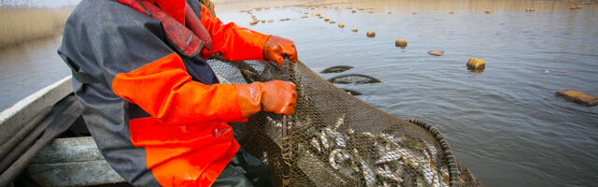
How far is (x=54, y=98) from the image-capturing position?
328 cm

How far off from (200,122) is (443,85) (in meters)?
6.48

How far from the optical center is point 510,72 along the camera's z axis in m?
6.90

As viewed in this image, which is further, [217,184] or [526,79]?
[526,79]

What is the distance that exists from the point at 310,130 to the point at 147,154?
1227mm

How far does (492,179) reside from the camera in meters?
3.65

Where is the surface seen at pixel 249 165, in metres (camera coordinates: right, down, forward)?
(-0.46, 0.65, 2.48)

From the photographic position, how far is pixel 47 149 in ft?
7.73

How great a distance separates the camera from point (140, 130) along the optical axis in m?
1.82

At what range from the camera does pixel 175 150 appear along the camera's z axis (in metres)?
1.82

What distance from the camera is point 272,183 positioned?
2553mm

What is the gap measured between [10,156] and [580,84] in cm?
917

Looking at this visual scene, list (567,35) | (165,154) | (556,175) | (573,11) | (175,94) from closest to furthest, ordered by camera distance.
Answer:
1. (175,94)
2. (165,154)
3. (556,175)
4. (567,35)
5. (573,11)

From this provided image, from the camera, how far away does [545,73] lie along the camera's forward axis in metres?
6.66

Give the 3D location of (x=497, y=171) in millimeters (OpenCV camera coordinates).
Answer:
(2764, 1086, 3770)

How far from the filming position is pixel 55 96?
3.30m

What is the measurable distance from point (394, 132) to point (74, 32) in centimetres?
274

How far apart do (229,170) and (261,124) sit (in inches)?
19.2

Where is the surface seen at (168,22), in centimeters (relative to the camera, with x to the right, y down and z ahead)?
(-86, -47, 179)

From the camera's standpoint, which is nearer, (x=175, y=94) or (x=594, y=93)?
(x=175, y=94)

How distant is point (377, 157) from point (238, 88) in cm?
151

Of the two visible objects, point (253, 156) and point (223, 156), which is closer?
point (223, 156)

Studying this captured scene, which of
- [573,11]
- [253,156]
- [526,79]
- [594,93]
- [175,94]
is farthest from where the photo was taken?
[573,11]
